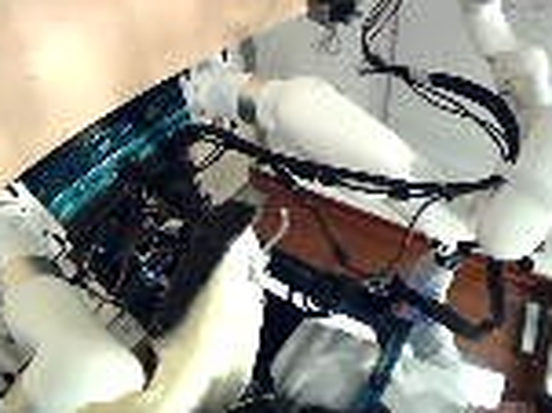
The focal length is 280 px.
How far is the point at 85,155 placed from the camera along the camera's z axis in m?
0.390

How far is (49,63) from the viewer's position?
9.73 inches

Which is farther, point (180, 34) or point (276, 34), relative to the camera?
point (276, 34)

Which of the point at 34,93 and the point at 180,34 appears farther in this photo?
the point at 180,34

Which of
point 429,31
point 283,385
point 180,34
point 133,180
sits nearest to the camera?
point 180,34

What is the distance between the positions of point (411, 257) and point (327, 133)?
1.554 meters

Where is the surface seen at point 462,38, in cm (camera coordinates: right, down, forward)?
(73.1, -61.3, 79.8)

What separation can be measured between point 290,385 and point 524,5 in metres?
1.387

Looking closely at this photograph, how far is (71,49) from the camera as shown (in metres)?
0.260

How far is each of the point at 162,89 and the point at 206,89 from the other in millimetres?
86

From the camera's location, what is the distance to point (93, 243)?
0.478 m

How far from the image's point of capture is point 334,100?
37.5 cm

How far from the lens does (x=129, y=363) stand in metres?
0.217

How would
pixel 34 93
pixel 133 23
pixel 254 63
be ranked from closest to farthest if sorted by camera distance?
pixel 34 93
pixel 133 23
pixel 254 63

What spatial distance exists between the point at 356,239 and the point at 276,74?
1174mm

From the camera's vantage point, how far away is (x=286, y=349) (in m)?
0.704

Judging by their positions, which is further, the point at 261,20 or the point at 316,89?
the point at 261,20

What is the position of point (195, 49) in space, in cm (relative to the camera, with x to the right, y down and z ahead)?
(-14.4, -26.7, 42.0)

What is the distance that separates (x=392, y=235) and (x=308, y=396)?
142.0 centimetres

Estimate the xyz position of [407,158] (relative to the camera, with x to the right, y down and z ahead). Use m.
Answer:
(0.180, -0.059, 0.353)

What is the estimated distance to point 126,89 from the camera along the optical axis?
1.158ft

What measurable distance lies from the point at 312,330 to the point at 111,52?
30.26 inches

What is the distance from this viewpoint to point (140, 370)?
0.738 feet
